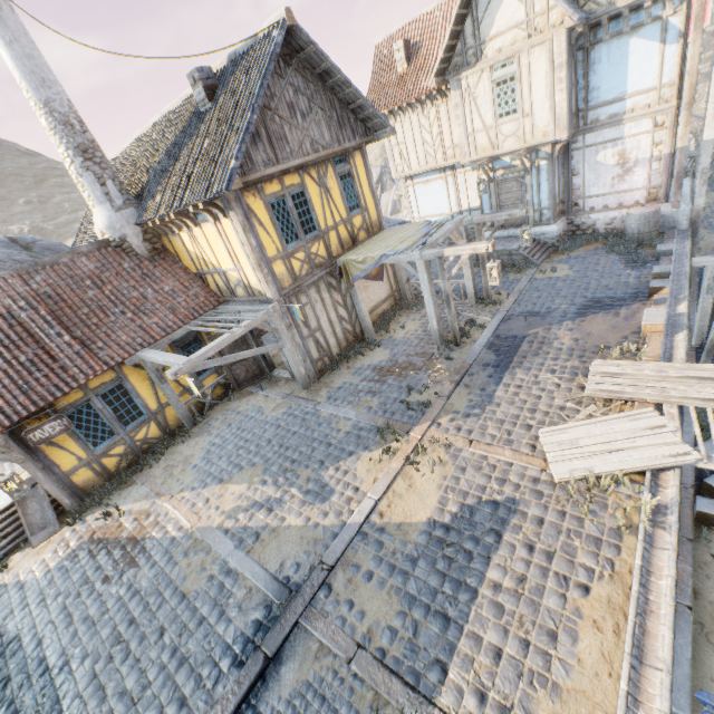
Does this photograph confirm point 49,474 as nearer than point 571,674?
No

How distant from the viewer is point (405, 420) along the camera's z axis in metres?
8.64

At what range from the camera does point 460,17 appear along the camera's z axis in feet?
40.4

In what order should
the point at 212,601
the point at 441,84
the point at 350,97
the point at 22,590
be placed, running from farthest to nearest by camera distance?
1. the point at 441,84
2. the point at 350,97
3. the point at 22,590
4. the point at 212,601

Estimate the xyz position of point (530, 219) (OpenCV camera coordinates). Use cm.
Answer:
(713, -567, 1468)

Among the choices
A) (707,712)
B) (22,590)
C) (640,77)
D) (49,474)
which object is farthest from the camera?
(640,77)

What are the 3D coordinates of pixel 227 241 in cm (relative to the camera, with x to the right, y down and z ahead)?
(-351, -312, 964)

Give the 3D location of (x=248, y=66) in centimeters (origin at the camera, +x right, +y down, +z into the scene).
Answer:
(-267, -714, 877)

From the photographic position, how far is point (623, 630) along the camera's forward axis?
429 centimetres

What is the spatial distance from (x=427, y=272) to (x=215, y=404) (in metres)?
8.15

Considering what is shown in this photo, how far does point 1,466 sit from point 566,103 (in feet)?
77.6

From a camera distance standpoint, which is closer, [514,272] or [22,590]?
[22,590]

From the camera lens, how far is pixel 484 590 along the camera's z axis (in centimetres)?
508

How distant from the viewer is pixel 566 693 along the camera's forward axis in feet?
13.1

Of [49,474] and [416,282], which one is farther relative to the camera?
[416,282]

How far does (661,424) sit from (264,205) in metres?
9.81

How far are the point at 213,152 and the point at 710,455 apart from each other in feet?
37.7

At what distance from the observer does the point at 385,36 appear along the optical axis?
17.3 m

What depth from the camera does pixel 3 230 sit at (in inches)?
2302

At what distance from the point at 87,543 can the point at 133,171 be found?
40.8 feet

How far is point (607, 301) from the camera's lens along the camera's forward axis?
1032cm

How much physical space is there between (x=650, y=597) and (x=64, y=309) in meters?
13.5

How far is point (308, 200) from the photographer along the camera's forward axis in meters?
10.5
